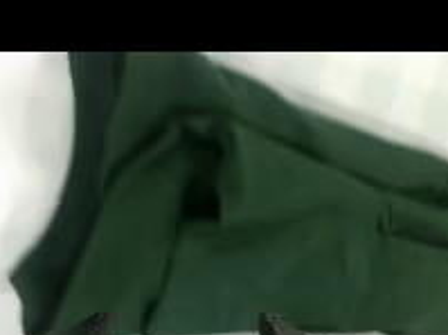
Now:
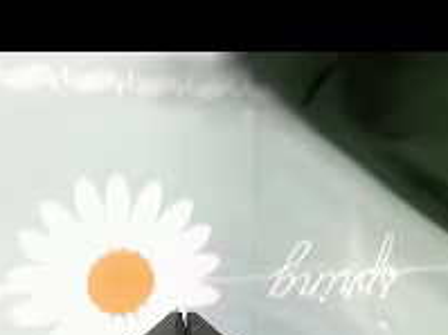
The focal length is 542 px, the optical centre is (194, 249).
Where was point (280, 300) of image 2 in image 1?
out of view
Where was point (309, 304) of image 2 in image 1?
out of view
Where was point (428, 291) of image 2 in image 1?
out of view
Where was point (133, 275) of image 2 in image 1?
out of view
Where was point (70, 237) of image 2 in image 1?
out of view
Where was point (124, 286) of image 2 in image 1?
out of view
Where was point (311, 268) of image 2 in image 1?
out of view
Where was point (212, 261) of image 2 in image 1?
out of view
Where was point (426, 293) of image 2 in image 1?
out of view
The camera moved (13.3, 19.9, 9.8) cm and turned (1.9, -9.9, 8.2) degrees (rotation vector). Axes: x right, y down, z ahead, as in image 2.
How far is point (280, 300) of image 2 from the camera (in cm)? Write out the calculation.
Same point in image 1: out of view, so can't triangulate
Estimated depth ≈ 33.7 cm
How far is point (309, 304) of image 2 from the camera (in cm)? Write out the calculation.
Same point in image 1: out of view, so can't triangulate
Estimated depth ≈ 34.5 cm
